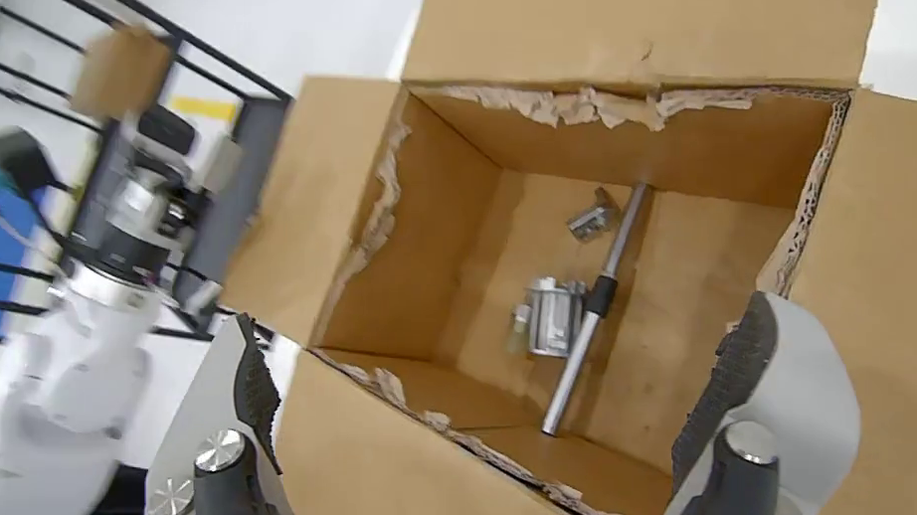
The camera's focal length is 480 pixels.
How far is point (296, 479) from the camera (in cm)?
36.3
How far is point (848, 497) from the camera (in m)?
0.195
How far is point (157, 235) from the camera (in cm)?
41.6
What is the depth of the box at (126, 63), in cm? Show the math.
Real span ≈ 24.0 cm
Endpoints: (107, 118), (139, 26)
Span in the image = √((139 - 107)² + (118 - 26)²) = 97 px
Distance = focal length · real span / span in the image = 480 · 24.0 / 97 = 118.8 cm
